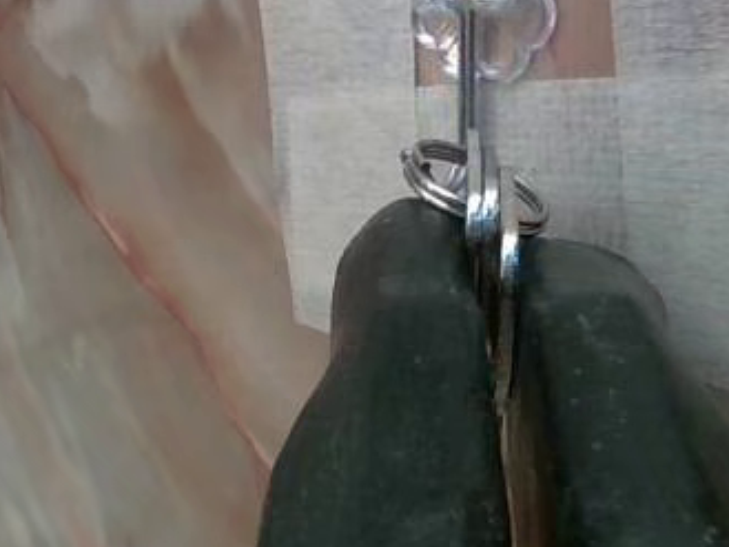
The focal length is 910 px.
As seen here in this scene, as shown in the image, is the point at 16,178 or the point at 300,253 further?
the point at 16,178

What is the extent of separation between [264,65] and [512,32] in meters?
0.052

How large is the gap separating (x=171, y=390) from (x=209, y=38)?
0.086m

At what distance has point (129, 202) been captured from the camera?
0.646ft

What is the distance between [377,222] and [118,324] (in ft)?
0.431

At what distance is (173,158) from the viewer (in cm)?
17.8

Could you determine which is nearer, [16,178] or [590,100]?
[590,100]

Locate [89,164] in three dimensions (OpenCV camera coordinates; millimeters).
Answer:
(-61, -25, 205)

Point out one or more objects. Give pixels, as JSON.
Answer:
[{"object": "clear flower-shaped hook", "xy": [481, 7]}, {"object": "metal key ring", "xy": [473, 184]}]

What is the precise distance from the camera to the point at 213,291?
0.596 ft

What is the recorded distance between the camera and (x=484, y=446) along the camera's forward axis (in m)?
0.063

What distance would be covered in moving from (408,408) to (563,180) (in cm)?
5.5

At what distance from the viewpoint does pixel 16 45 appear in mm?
216

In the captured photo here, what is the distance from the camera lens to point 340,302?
9.4 centimetres

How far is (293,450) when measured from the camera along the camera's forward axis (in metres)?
0.068

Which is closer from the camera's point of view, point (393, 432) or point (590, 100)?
point (393, 432)

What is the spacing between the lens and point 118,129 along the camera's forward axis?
19.1cm

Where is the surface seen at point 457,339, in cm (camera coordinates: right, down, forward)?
(0.8, 0.5, 7.5)
